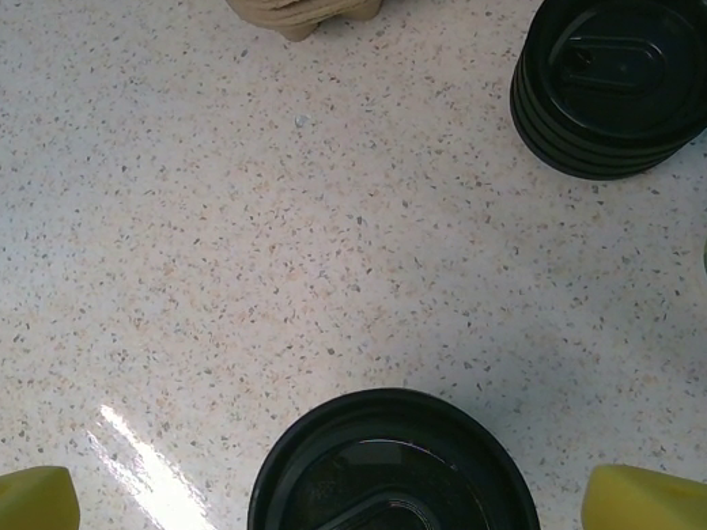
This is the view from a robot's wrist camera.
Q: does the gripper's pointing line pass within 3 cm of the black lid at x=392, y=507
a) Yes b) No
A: b
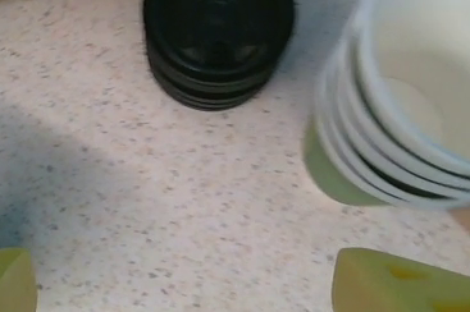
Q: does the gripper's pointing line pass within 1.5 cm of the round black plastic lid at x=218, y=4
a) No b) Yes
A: a
